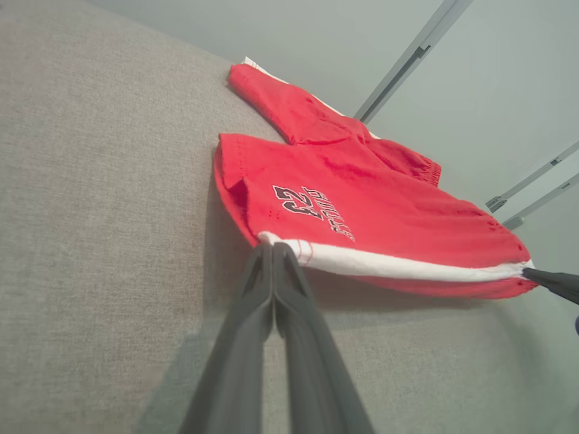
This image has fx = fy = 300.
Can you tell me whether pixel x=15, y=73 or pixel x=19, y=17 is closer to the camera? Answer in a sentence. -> Of the two, pixel x=15, y=73 and pixel x=19, y=17, the one nearest the camera is pixel x=15, y=73.
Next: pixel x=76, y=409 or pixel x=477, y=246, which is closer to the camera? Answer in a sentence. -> Weighing pixel x=76, y=409 against pixel x=477, y=246 for camera distance, the nearer is pixel x=76, y=409.
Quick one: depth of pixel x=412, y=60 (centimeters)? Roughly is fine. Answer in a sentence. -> In camera coordinates, pixel x=412, y=60 has a depth of 76 centimetres.
